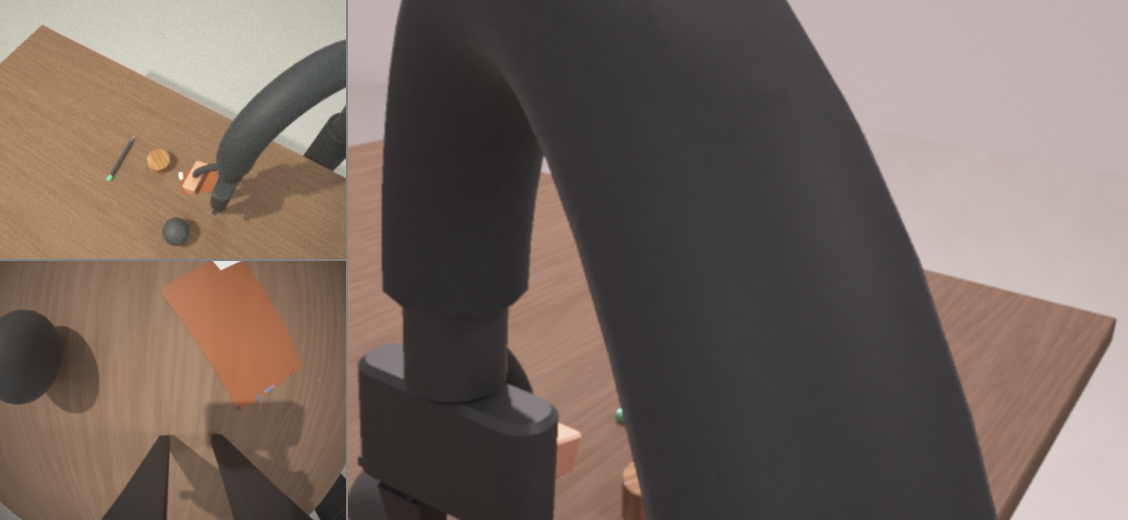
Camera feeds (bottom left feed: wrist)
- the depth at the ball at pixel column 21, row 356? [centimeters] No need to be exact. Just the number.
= 5
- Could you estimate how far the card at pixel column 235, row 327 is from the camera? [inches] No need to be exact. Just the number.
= 3
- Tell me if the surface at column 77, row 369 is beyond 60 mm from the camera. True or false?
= True.
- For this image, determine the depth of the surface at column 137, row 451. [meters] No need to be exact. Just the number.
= 0.11
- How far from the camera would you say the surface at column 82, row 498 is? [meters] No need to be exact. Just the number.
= 0.14
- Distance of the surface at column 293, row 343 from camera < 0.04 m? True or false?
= False.
